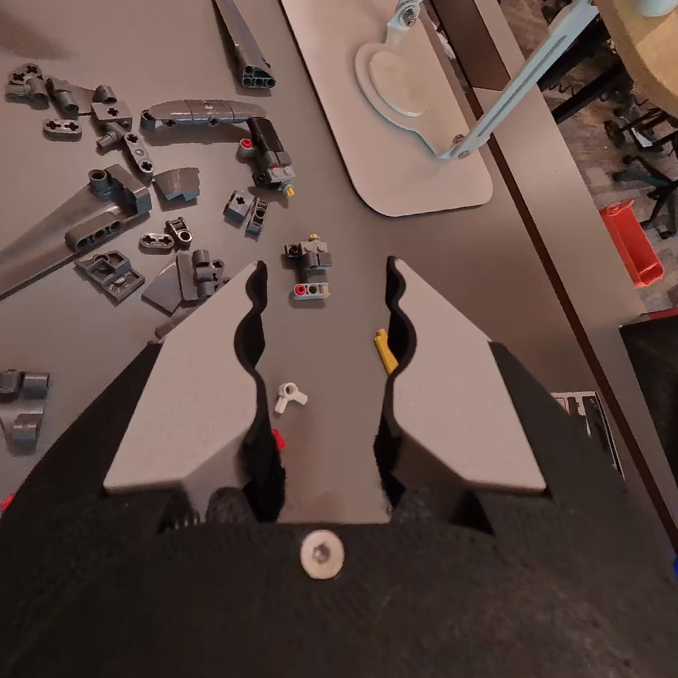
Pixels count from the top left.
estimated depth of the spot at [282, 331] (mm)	205
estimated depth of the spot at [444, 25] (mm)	372
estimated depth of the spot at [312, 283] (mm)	210
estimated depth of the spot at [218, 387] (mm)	80
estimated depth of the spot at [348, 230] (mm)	244
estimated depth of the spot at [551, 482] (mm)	67
